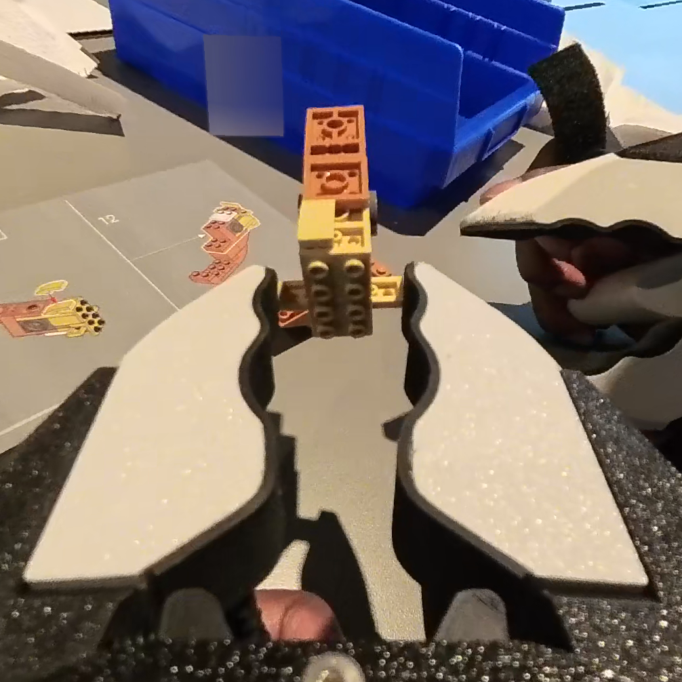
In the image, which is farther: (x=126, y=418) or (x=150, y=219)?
(x=150, y=219)

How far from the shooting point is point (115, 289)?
0.24 meters

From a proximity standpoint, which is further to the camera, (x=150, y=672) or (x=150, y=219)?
(x=150, y=219)

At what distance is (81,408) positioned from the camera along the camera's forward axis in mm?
85

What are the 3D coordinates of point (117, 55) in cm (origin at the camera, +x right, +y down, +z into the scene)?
(-17.6, -22.5, 42.0)

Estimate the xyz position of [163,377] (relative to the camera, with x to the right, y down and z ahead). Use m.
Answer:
(-0.029, 0.006, 0.091)

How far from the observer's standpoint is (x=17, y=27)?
351 mm

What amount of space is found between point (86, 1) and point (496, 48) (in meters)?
0.37

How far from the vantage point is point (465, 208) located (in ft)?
1.20

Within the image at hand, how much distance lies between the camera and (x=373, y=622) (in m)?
0.17

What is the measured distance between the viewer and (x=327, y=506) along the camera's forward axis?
0.633 feet

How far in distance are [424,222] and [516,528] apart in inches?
11.53

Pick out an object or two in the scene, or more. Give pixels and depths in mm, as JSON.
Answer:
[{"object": "small lego assembly", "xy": [335, 229], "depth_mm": 123}]

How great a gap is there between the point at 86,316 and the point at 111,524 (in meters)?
0.17

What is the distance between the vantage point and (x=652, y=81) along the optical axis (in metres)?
0.83

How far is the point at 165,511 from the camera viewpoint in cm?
7.0

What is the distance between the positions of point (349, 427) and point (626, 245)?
14.0 cm

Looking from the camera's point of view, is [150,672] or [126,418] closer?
[150,672]
